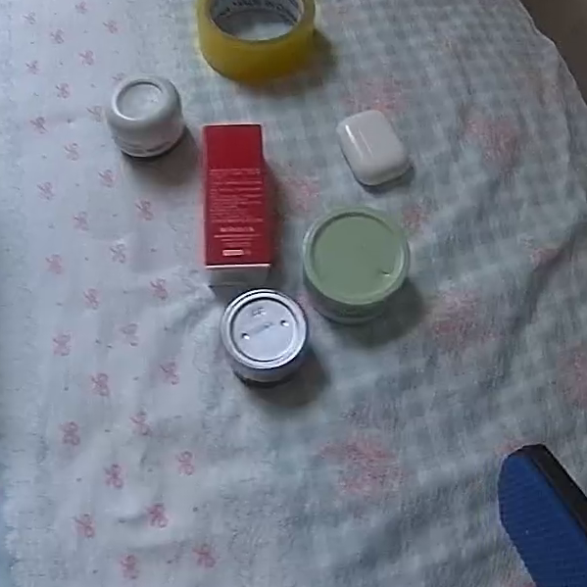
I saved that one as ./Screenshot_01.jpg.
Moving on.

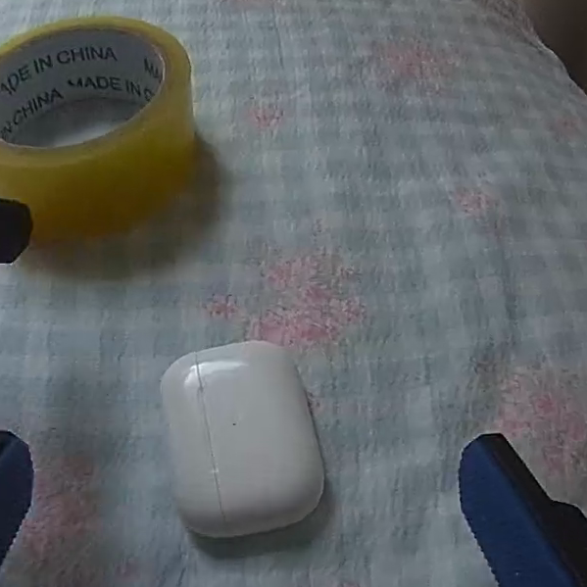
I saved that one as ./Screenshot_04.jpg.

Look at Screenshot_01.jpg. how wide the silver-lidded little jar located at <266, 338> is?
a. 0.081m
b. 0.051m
b.
